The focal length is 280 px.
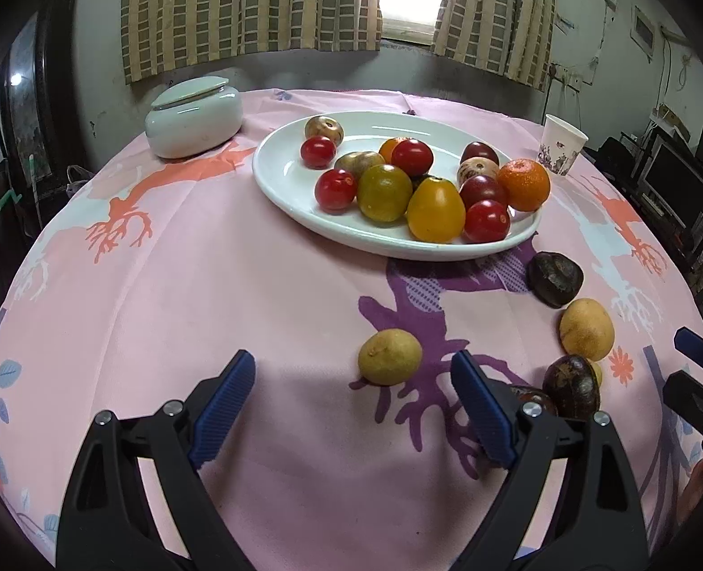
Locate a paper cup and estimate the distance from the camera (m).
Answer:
(562, 145), 0.255 m

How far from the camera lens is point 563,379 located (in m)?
0.093

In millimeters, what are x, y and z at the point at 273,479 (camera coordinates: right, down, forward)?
(-33, 84, 94)

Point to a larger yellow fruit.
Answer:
(587, 329)

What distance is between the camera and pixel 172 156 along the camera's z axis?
0.849 feet

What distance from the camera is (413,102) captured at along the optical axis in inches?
16.00

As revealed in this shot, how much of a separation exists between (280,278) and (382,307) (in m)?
0.061

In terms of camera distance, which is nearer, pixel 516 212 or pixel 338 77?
pixel 516 212

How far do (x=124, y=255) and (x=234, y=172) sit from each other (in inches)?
5.09

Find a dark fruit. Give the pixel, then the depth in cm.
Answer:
(554, 279), 15.0 cm

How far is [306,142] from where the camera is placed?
0.730 ft

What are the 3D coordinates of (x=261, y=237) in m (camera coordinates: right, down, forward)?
(-0.061, -0.032, 0.178)

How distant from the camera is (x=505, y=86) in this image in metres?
0.721

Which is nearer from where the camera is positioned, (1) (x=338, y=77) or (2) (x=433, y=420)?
(2) (x=433, y=420)

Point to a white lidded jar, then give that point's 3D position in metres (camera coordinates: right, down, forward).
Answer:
(193, 118), at (-0.181, -0.188, 0.233)

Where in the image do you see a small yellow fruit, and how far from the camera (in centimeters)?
(390, 358), 11.2 centimeters

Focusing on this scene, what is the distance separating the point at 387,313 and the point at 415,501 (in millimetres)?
99

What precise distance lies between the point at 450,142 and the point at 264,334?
28.9cm

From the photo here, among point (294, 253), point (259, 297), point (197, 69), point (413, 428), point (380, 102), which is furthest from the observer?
point (197, 69)

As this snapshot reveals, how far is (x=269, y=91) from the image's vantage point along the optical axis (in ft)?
1.343

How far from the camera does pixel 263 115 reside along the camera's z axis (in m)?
0.338

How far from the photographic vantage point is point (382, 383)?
11.8cm

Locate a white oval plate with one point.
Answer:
(280, 181)
